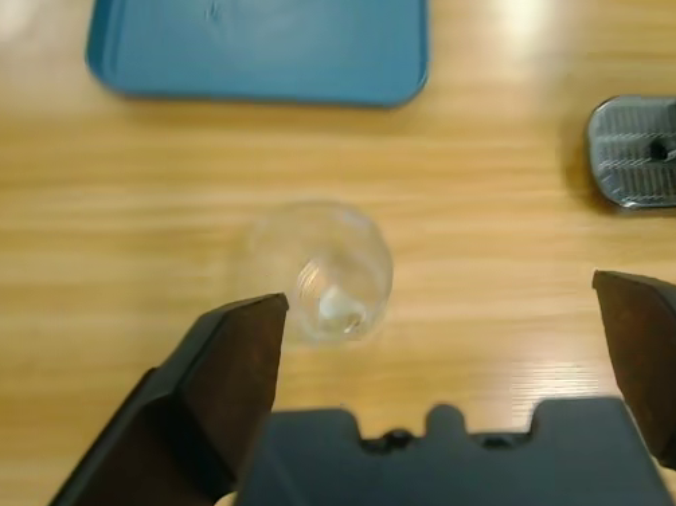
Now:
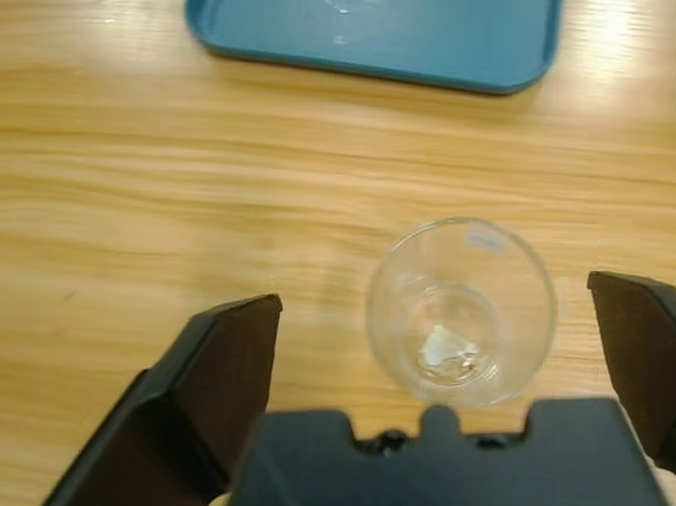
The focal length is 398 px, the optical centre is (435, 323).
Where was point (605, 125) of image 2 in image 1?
[480, 126]
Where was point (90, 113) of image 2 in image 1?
[13, 165]
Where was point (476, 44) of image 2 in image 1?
[361, 64]
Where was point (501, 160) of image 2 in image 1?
[397, 166]
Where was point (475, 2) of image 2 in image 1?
[355, 24]
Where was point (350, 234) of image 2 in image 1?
[273, 246]
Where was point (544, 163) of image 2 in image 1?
[433, 164]
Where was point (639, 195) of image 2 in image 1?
[513, 183]
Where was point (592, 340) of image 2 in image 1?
[489, 308]
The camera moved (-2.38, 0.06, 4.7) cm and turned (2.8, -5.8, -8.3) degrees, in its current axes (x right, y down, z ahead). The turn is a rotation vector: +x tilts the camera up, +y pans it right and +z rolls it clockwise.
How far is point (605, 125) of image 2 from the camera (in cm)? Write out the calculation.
Match in image 1: (480, 126)
Lens distortion: small
With the camera's turn undone = (480, 126) rotated by (-2.8, 5.8, 8.3) degrees = (547, 157)
Shift in x = 547 − 605 = -58 px
Pixels from centre = 547 − 435 = 112 px
Depth = (focal length × move right − pixels from centre × move ahead) / shift = (398 × (-2.38) − 112 × 4.7) / (-58) = (-947.24 − 526.4) / (-58) = -1473.64 / (-58) = 25.4 cm
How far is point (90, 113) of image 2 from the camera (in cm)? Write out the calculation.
Match in image 1: (13, 165)
Lens distortion: too large to triangulate
Depth ≈ 24.9 cm
